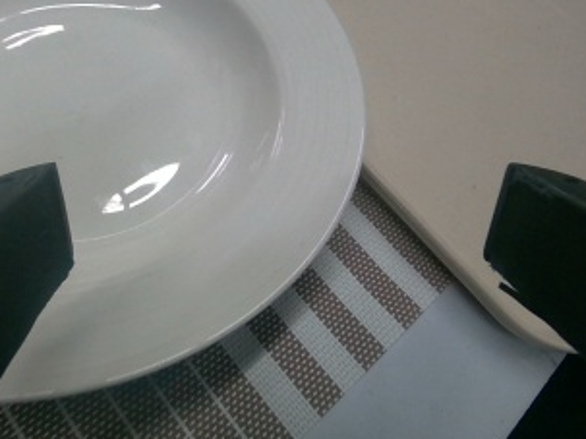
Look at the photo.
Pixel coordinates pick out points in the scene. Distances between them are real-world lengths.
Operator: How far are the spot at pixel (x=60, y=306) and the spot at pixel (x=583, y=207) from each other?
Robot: 12.0 cm
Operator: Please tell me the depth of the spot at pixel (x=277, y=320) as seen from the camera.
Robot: 15.2 cm
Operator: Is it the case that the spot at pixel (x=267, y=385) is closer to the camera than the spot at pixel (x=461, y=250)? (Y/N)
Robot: Y
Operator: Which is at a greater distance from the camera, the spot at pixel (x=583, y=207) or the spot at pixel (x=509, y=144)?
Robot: The spot at pixel (x=509, y=144)
